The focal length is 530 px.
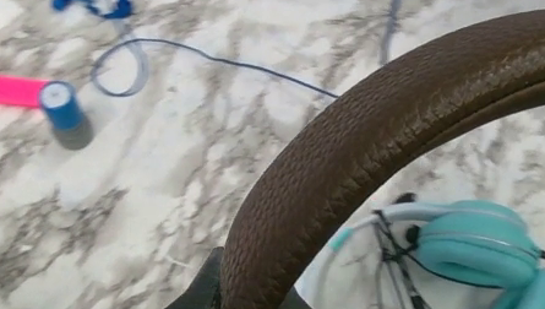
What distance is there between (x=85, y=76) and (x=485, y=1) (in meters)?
0.419

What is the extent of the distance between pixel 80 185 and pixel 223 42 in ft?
0.628

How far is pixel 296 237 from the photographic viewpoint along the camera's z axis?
8.1cm

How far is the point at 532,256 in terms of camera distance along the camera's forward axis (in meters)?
0.386

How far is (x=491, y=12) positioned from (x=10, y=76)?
1.587 feet

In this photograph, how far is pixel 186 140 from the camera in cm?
47.3

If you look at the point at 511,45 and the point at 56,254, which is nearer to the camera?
the point at 511,45

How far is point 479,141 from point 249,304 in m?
0.468

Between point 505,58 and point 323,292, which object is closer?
point 505,58

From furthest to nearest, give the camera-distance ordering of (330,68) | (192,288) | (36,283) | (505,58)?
(330,68), (36,283), (192,288), (505,58)

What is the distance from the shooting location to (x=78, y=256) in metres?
0.420

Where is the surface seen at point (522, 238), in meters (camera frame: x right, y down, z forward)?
(0.186, 0.063, 0.389)

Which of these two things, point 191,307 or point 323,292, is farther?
point 323,292

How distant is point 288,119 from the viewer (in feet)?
1.617

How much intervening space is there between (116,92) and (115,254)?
150mm

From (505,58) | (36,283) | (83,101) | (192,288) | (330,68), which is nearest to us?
(505,58)

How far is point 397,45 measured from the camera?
1.774 feet

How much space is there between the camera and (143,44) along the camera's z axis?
1.671 ft

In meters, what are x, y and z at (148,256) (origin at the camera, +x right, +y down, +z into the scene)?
(-0.101, 0.083, 0.426)

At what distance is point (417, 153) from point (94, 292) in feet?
1.256

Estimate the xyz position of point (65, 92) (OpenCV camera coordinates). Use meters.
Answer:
(-0.158, -0.047, 0.409)

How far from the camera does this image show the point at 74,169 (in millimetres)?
450

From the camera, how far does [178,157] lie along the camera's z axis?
0.465 meters
